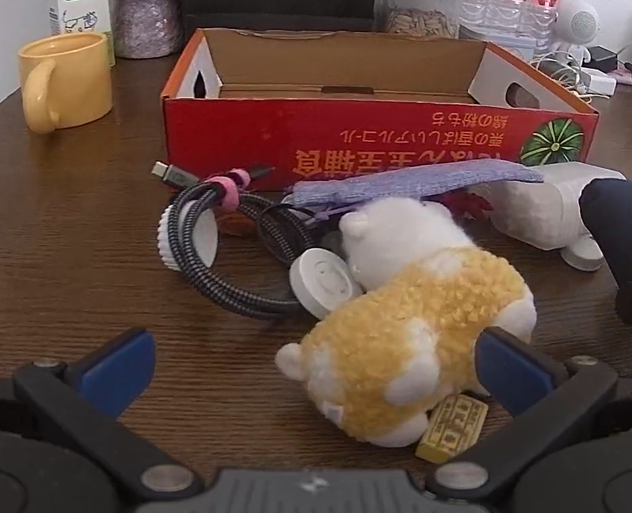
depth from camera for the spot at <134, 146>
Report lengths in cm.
approximately 41.1 centimeters
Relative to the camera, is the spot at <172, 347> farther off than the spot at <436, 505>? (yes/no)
yes
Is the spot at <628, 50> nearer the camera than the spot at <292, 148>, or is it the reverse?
the spot at <292, 148>
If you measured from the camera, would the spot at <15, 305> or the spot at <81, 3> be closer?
the spot at <15, 305>
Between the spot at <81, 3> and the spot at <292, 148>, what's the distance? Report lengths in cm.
approximately 42.8 centimeters
